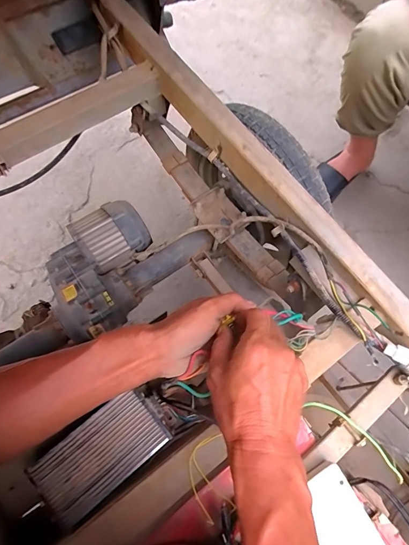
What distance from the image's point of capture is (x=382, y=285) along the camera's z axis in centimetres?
46.2

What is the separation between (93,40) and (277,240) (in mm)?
588

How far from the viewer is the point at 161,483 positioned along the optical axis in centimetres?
37.5

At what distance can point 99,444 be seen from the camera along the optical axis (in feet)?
1.301

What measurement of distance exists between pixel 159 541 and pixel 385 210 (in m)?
1.013

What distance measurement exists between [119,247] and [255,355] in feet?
1.569

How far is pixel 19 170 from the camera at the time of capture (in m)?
0.587

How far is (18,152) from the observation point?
1.767 ft

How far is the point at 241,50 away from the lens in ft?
4.210

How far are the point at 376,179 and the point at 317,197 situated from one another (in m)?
0.613

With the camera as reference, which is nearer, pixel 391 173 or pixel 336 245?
pixel 336 245

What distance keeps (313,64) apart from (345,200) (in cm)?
57.8

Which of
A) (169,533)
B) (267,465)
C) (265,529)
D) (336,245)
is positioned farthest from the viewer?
(336,245)

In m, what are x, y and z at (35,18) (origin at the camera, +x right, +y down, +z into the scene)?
(-0.335, -0.502, 0.692)

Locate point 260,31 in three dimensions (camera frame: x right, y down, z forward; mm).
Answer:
(216, -930, 1344)

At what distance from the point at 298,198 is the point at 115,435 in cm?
40.1

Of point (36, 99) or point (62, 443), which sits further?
point (36, 99)

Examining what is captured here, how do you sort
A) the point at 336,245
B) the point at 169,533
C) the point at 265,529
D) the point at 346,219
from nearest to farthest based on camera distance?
the point at 265,529
the point at 169,533
the point at 336,245
the point at 346,219

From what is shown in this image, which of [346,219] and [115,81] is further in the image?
[346,219]

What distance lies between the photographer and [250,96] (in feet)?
4.003

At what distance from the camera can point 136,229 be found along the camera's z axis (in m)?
0.712

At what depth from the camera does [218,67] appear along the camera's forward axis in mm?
1259

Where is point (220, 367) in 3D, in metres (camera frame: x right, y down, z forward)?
(0.015, 0.089, 0.319)
